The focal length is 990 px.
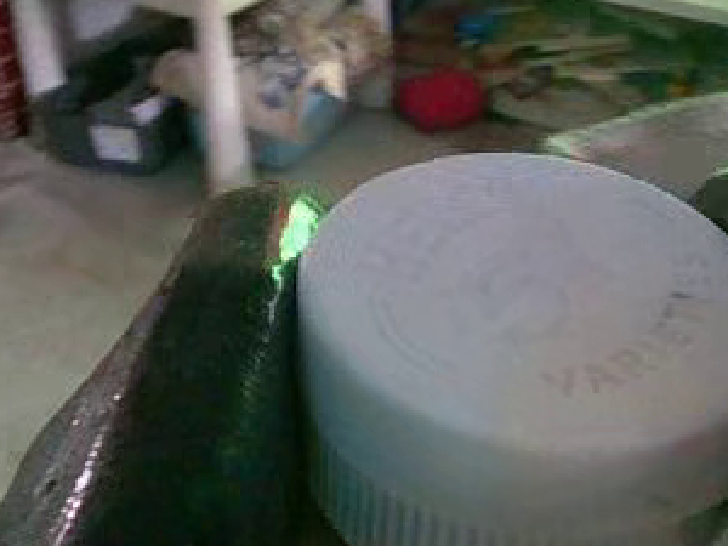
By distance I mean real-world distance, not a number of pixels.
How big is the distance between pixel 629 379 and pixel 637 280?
11 mm

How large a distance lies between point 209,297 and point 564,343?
0.083ft

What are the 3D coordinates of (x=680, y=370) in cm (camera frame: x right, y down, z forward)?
(2.2, 0.7, 6.7)

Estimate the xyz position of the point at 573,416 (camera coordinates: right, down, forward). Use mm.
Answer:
(14, 9, 64)

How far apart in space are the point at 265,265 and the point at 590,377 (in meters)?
0.03

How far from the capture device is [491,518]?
0.215 feet

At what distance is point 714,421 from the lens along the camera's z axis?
65mm

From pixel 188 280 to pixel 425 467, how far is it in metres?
0.02

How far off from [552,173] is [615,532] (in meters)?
0.04

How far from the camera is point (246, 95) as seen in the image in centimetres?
146.1

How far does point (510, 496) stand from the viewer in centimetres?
6.4

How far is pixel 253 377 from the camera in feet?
0.22

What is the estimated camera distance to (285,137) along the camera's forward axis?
1.51 m

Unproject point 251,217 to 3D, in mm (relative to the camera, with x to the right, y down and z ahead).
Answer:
(-9, -5, 82)

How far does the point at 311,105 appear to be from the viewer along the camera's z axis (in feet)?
4.98

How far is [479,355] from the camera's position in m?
0.07

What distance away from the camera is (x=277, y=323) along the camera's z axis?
0.235 ft
